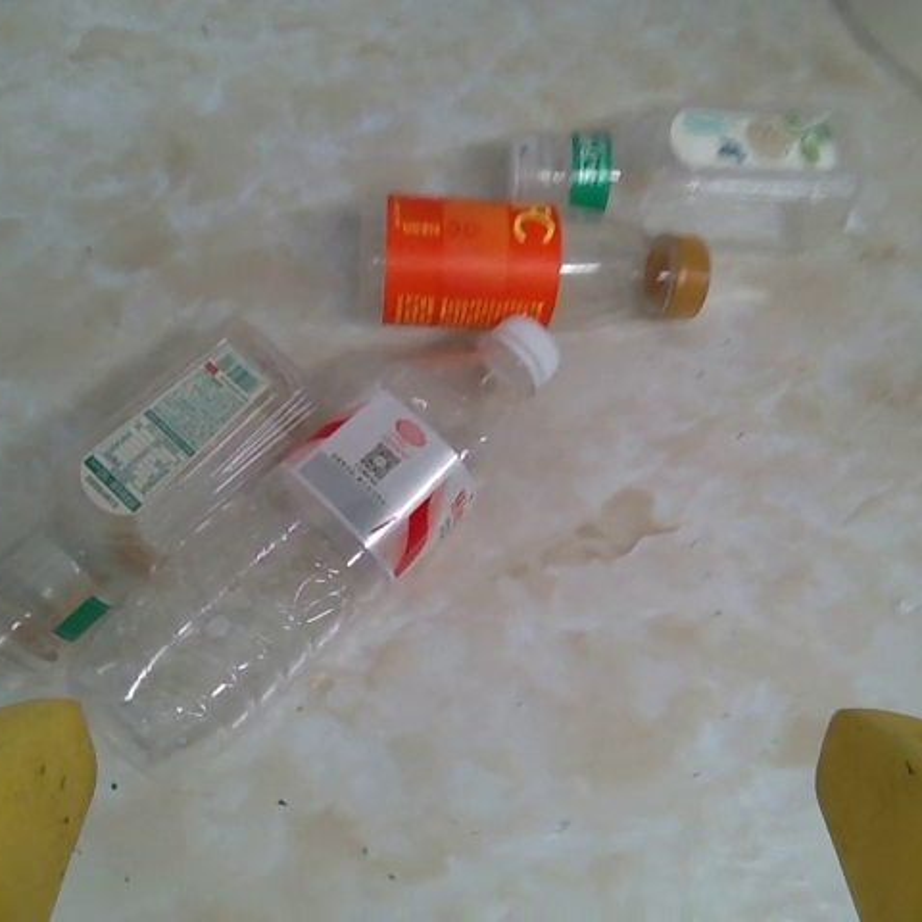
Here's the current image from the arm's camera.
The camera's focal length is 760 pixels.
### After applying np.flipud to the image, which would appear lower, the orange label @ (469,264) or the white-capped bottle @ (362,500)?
the orange label

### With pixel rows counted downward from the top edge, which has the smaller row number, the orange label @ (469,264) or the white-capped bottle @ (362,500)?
the orange label

